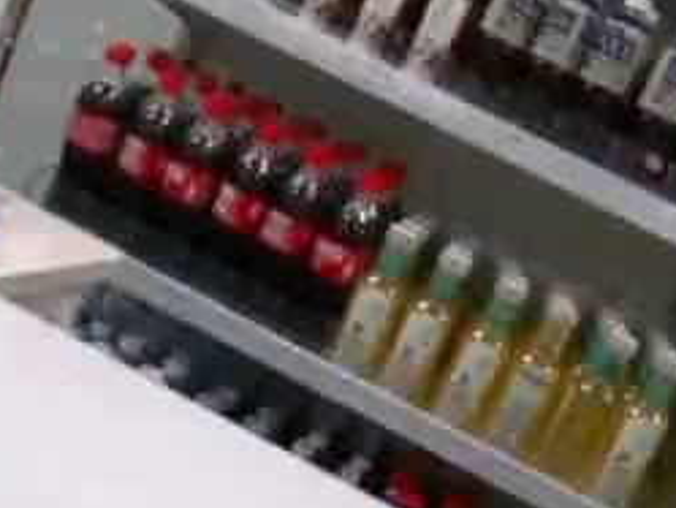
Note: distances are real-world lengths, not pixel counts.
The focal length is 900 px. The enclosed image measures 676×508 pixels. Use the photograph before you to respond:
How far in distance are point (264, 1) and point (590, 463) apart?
0.702 m

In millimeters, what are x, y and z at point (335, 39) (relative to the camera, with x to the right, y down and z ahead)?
(-2, -259, 1136)

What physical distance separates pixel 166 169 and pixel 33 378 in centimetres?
66.9

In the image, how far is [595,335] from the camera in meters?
1.124

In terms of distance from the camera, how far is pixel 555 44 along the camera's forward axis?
1.123m

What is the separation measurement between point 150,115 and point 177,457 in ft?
2.456

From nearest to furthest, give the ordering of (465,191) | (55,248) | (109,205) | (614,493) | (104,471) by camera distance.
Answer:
1. (104,471)
2. (55,248)
3. (614,493)
4. (109,205)
5. (465,191)

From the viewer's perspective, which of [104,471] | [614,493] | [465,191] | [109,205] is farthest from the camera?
[465,191]

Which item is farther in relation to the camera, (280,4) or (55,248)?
(280,4)

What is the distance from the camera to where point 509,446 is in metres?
1.096

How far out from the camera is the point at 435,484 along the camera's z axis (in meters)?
1.224

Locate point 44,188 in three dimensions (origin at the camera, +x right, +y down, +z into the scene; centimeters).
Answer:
(-38.8, -8.3, 121.6)

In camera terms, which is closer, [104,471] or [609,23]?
[104,471]

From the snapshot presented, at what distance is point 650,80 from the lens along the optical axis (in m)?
1.110

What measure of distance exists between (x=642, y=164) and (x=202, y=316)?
586mm

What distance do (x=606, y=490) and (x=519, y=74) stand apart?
1.741 feet

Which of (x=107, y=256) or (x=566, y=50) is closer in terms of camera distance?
(x=107, y=256)

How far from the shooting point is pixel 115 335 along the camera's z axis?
130.0 cm

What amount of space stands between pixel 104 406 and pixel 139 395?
0.129 ft

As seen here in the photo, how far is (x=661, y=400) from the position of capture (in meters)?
1.079

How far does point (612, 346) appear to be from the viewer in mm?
1096

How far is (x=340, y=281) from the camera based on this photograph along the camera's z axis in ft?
3.759

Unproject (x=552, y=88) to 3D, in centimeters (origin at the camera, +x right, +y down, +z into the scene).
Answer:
(27.0, -20.5, 114.6)
